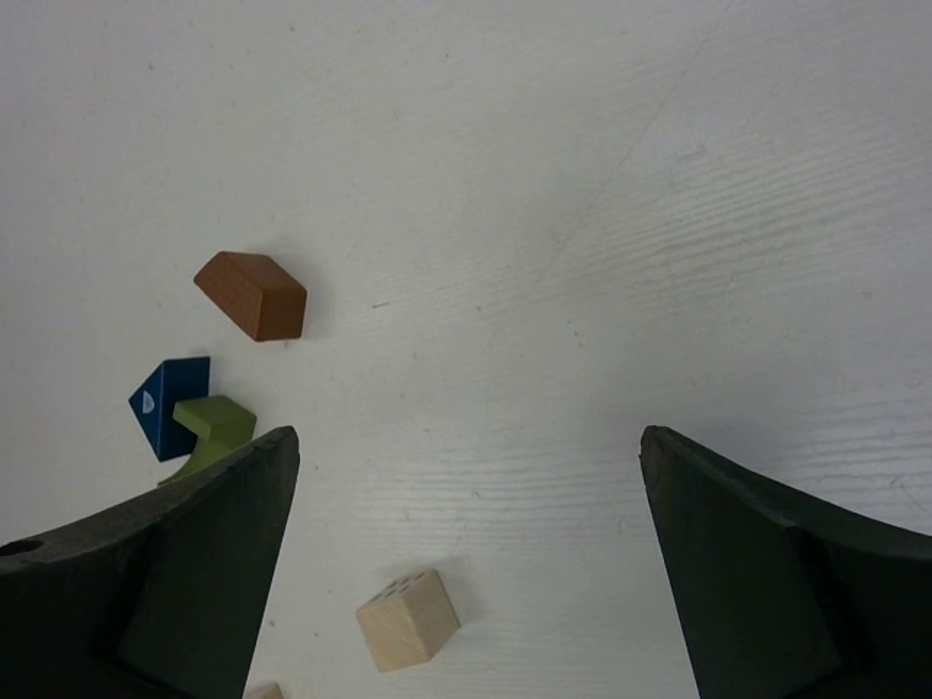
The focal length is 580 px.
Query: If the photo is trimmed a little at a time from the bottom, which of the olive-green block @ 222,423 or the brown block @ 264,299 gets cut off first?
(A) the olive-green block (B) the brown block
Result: A
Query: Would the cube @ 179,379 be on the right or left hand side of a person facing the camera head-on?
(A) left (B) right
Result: B
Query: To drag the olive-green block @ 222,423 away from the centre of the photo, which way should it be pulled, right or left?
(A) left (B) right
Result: A
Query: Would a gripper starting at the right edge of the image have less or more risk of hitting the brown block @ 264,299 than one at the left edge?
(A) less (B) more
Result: A
